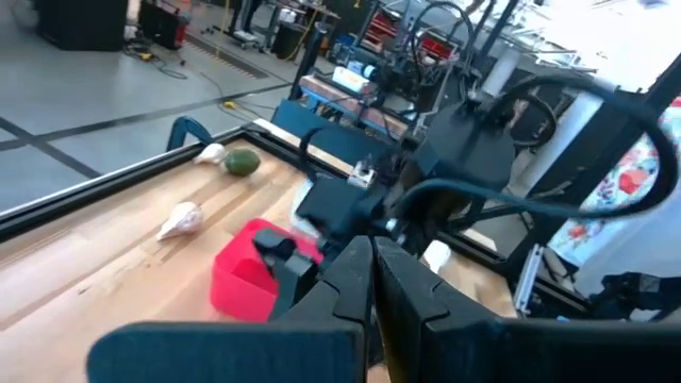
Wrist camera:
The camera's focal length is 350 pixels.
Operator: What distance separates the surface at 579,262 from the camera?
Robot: The depth is 9.8 feet.
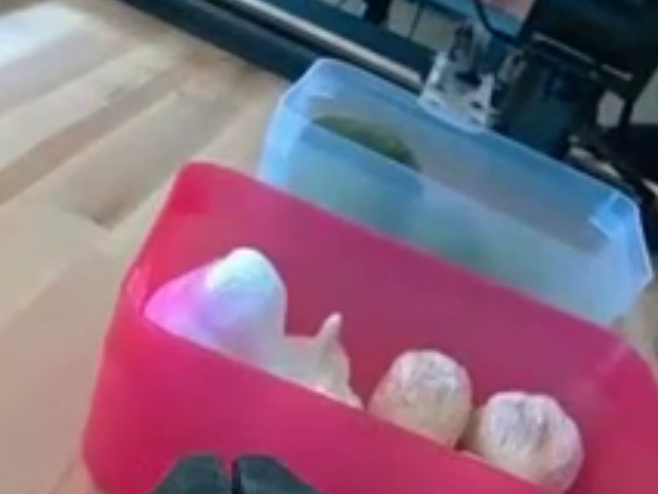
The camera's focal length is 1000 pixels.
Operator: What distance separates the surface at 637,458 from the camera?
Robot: The depth is 1.2 feet.
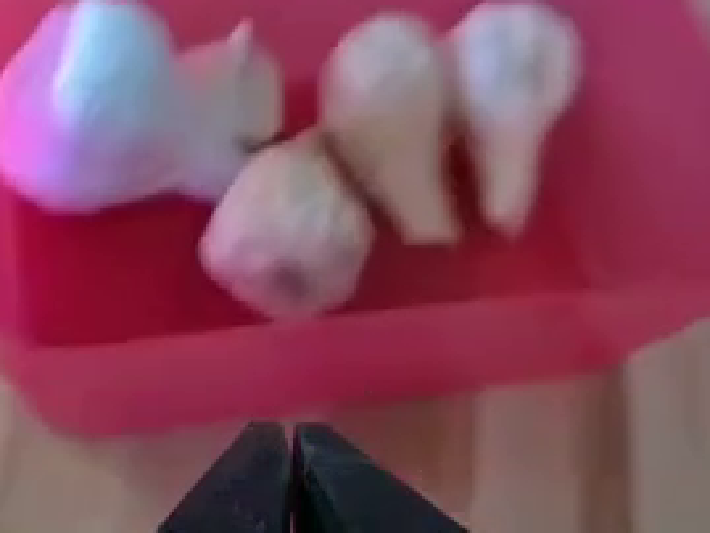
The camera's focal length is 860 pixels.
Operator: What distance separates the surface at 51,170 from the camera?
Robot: The depth is 0.6 feet.
